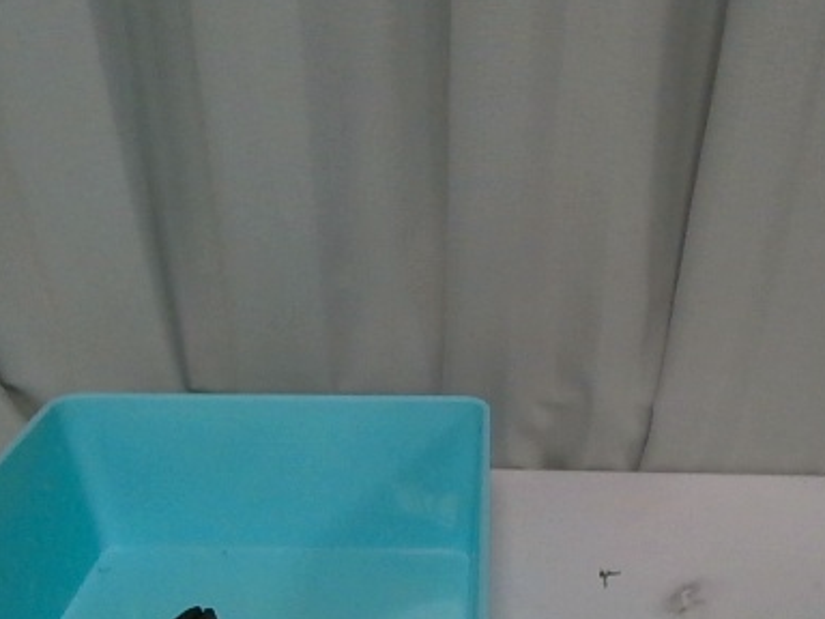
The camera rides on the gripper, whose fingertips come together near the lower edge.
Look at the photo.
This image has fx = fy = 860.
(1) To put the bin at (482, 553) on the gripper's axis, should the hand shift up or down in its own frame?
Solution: down
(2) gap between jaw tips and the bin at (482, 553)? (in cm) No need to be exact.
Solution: 28 cm
